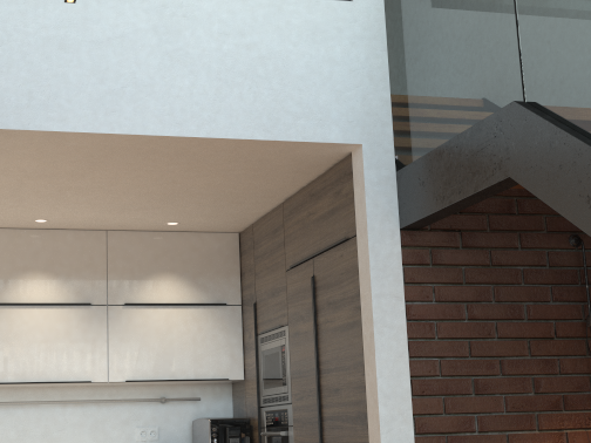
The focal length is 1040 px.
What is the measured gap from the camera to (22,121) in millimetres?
4317

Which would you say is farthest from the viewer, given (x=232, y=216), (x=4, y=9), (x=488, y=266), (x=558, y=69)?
(x=232, y=216)

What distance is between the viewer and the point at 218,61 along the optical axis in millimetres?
4659

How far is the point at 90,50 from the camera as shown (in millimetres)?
4477

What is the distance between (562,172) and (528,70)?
488 mm

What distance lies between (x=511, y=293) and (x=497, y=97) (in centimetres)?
118

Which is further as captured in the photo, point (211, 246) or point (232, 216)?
point (211, 246)

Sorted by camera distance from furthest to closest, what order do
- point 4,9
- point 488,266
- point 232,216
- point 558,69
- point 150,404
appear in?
point 150,404, point 232,216, point 488,266, point 4,9, point 558,69

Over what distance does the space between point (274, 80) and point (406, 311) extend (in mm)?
1197

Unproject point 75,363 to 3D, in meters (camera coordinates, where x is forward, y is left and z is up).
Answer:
(6.22, 1.33, -0.86)

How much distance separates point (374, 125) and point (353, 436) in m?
1.44

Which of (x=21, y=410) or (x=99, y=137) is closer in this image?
(x=99, y=137)

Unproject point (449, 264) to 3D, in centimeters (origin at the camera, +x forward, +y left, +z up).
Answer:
(482, -70, -20)

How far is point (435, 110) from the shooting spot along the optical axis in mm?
4556

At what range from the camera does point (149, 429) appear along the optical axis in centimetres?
659

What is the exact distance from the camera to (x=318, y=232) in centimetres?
533

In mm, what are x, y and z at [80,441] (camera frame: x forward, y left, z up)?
(6444, 1349, -1379)

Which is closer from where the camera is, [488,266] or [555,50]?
[555,50]

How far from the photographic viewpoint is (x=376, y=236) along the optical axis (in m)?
4.73

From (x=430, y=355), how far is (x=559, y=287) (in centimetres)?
75

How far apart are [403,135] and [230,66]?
868 millimetres

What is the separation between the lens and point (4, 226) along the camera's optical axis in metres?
6.21

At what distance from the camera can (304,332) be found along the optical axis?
5.50m
